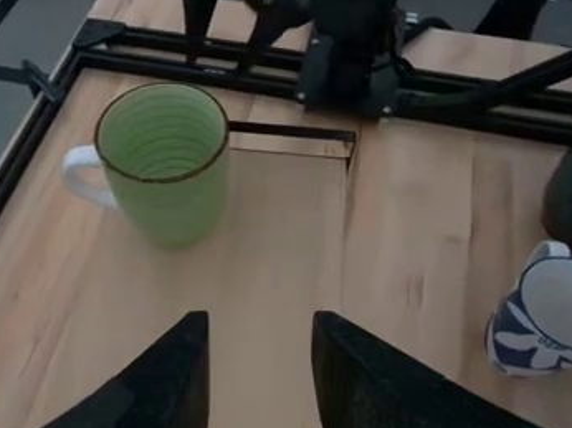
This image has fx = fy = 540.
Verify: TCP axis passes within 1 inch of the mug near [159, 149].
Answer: No
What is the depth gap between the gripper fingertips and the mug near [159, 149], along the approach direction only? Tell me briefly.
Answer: The gripper's remaining advance to be level with the mug near [159, 149] is 29.9 centimetres.
